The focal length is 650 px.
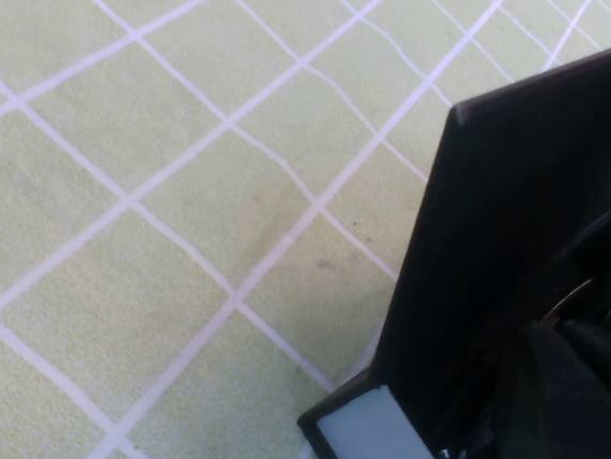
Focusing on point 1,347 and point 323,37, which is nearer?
point 1,347

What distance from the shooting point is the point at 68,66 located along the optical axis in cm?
18.6

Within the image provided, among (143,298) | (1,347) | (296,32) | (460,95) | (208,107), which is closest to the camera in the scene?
(1,347)

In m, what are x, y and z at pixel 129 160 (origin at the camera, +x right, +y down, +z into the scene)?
(-0.049, -0.019, 0.181)

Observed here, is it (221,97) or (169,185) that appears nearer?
(169,185)

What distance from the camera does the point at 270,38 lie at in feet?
0.771

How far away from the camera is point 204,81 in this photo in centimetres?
20.9

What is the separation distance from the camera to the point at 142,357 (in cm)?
15.6

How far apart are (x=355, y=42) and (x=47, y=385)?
0.175 m

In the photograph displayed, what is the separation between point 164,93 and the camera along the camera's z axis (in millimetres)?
198

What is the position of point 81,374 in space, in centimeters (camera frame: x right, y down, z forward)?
(-5.0, 3.3, 14.7)

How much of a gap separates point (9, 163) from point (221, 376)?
0.075 m

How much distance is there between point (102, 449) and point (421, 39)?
0.699 ft

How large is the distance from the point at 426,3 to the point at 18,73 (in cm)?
19.0

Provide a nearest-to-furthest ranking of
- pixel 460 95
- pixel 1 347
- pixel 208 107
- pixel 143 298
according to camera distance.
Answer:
pixel 1 347 → pixel 143 298 → pixel 208 107 → pixel 460 95

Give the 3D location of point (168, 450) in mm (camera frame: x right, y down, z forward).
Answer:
(-31, 51, 149)

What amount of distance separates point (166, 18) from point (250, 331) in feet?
0.357

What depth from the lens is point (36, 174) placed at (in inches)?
6.53

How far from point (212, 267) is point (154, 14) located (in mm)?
91

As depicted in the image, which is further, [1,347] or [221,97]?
[221,97]

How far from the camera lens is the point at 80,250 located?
16.1cm

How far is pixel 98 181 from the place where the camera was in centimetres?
17.3

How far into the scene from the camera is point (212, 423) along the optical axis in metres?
0.157
